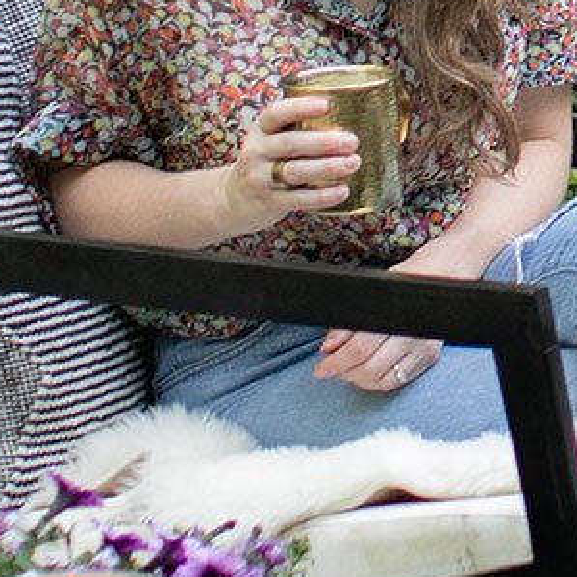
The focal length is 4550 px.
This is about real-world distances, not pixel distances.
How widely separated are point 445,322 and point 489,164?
85 cm

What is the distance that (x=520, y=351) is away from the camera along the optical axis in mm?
3157

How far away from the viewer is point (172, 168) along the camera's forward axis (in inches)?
154

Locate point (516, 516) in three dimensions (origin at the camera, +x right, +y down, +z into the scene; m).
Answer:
(0.17, 0.17, 3.38)

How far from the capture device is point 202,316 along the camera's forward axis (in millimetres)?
3900

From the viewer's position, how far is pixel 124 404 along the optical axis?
391 cm

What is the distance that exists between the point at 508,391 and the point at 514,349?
1.6 inches

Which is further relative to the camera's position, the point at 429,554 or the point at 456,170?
the point at 456,170

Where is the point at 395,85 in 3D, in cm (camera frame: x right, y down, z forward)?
(8, -15, 342)

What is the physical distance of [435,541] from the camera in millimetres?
3404

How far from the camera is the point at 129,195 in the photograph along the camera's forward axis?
380 cm

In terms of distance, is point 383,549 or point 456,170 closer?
point 383,549

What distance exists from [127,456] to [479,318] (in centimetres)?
61

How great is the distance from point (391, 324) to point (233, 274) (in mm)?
147

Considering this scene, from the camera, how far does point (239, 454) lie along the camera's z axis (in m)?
3.67

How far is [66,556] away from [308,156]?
1.16ft

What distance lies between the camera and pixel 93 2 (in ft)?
12.5

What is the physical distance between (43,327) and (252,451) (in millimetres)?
220

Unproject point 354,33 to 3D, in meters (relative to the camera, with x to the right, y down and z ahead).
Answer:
(0.06, -0.22, 3.91)

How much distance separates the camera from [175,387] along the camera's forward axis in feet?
12.9
